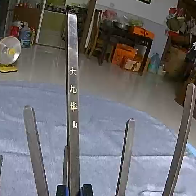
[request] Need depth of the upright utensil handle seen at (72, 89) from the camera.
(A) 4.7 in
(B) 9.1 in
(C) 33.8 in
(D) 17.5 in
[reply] (A)
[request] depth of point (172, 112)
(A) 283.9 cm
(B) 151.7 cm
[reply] (A)
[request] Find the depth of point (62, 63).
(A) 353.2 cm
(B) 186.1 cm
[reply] (A)
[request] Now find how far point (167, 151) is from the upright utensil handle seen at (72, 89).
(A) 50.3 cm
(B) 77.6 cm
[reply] (A)
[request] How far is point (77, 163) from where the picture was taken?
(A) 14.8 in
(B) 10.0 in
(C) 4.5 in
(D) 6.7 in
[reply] (C)
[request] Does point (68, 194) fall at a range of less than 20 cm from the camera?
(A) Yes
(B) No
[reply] (A)
